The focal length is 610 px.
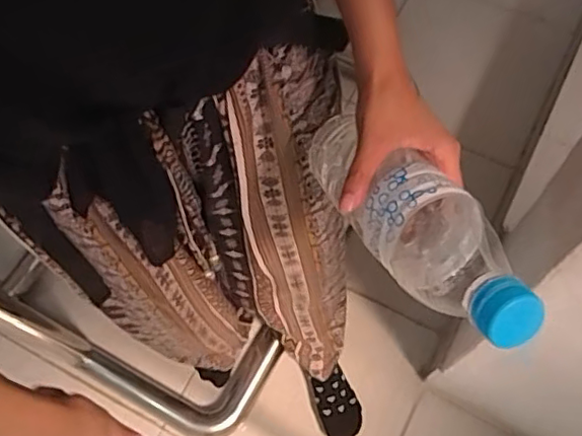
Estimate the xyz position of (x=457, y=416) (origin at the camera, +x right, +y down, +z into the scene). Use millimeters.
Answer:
(306, 364, 1123)

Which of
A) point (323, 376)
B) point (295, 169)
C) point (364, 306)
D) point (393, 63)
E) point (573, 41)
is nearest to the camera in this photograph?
point (393, 63)

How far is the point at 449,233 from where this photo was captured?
0.40 metres

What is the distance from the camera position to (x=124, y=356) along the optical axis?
3.838 feet

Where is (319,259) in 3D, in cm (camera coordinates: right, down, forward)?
(3.5, 5.0, 74.0)

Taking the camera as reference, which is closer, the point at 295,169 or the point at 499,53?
the point at 295,169

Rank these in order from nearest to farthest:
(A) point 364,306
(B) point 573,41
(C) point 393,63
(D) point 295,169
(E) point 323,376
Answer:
(C) point 393,63, (D) point 295,169, (E) point 323,376, (A) point 364,306, (B) point 573,41

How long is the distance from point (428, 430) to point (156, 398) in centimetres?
49.9

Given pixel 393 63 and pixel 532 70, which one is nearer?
pixel 393 63

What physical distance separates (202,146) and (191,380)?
771mm

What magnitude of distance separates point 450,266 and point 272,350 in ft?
2.61

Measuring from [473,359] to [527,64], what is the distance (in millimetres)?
852

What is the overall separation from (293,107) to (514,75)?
109.7 centimetres

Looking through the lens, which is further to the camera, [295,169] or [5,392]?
[295,169]

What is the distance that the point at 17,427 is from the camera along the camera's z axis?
43.2 centimetres

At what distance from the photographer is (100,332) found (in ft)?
3.88

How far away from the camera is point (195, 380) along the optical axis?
116.7 centimetres

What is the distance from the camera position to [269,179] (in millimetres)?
576

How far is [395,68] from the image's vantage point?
1.347 feet

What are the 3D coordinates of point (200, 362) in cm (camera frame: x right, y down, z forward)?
(-16.0, 25.5, 107.8)

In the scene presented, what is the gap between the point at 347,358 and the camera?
3.836ft

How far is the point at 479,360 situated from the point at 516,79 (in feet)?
2.75

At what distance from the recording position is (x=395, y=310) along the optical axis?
1172mm
